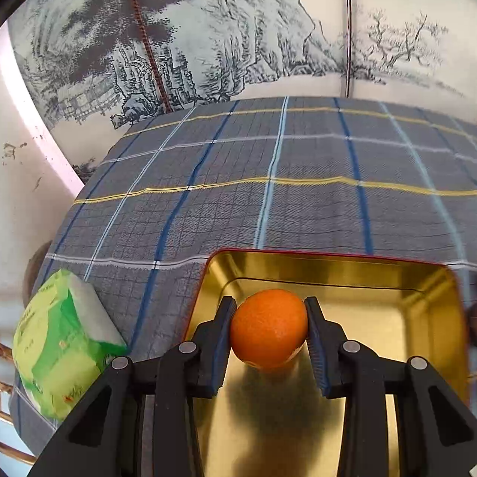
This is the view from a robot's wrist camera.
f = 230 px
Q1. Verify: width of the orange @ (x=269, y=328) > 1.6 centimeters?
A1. yes

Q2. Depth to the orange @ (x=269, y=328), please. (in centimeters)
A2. approx. 9.3 centimeters

